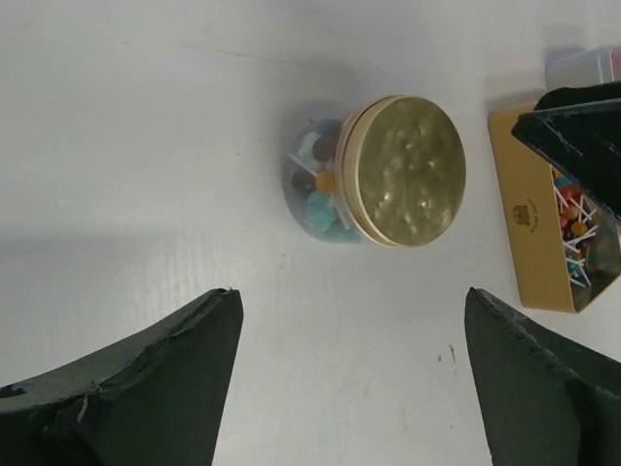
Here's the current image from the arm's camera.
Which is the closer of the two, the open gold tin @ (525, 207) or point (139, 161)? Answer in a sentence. Looking at the open gold tin @ (525, 207) and point (139, 161), what sits nearer the lens is point (139, 161).
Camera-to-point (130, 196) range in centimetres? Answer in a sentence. Measured from the camera, point (130, 196) is 24.7 centimetres away.
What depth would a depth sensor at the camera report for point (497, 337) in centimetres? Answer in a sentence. Looking through the camera, point (497, 337) is about 11.0 centimetres away.
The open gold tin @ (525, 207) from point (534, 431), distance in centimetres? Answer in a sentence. The vector from the open gold tin @ (525, 207) to point (534, 431) has a length of 36.5 centimetres.
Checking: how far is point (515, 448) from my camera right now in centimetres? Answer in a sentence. The camera depth at point (515, 448) is 9.7 centimetres.
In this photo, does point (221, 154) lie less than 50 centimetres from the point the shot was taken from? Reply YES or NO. YES
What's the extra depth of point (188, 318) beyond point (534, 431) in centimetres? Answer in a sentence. Point (188, 318) sits deeper in the scene than point (534, 431), by 3.1 centimetres.
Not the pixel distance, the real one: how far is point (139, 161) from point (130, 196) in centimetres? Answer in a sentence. Taking depth into account, point (139, 161) and point (130, 196) are 1.8 centimetres apart.
